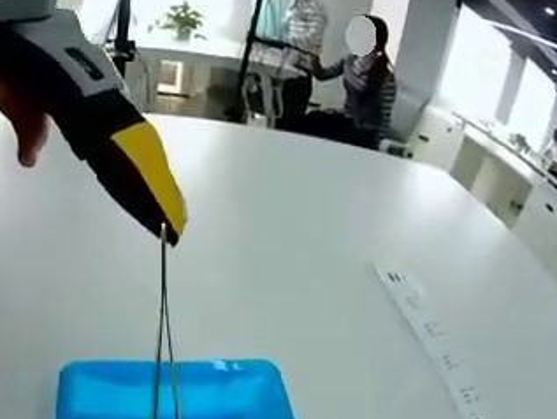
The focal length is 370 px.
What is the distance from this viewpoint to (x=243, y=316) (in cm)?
30.1

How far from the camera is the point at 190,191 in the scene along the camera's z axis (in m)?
0.46

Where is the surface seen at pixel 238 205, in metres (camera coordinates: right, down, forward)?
(-0.050, -0.005, 0.464)

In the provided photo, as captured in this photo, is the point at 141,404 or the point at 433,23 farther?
the point at 433,23

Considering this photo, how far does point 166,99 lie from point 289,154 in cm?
275.6

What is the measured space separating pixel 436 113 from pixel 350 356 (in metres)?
3.38

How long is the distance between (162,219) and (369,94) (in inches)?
82.69

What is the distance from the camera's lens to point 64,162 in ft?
1.46

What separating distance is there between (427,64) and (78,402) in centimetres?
474.2

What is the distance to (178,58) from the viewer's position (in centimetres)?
204.9

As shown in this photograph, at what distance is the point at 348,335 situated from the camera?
322 millimetres

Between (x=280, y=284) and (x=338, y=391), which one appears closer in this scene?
(x=338, y=391)

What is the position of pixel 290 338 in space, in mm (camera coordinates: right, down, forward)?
(13, 105, 296)

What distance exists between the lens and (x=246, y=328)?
0.953 ft

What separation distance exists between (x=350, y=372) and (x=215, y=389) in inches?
5.34

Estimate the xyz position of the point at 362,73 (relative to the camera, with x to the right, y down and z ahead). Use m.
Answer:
(0.515, -0.772, 2.000)

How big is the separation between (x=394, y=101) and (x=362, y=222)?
184.4 centimetres

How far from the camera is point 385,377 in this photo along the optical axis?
29.0cm

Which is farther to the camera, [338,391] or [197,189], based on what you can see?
[197,189]

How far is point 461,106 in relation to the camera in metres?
4.50

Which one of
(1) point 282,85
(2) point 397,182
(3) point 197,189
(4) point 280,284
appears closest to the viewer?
(4) point 280,284

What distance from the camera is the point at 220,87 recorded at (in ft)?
8.80

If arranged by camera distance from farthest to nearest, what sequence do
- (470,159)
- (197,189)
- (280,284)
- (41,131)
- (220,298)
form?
(470,159) → (197,189) → (280,284) → (220,298) → (41,131)
